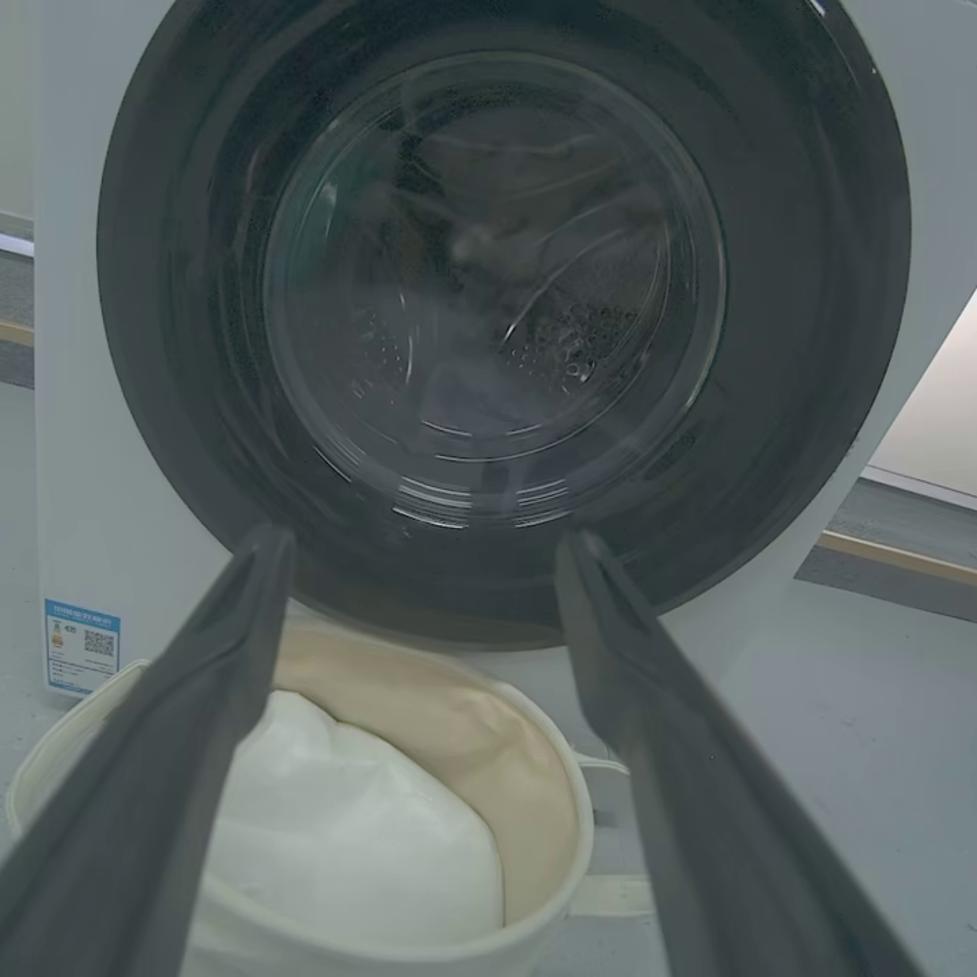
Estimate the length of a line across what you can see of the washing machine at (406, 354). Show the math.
Physical size ≈ 59.4 cm
Endpoints: (35, 354), (934, 354)
Size in the image = 934 − 35 = 899 px
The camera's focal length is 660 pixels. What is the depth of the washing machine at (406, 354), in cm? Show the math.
Depth = focal length × physical size ÷ size in the image = 660 × 59.4 ÷ 899 = 43.6 cm
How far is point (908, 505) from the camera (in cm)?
131.5
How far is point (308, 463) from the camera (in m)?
0.456
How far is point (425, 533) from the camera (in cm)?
47.5
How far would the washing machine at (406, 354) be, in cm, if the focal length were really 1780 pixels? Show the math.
Depth = focal length × physical size ÷ size in the image = 1780 × 59.4 ÷ 899 = 117.6 cm
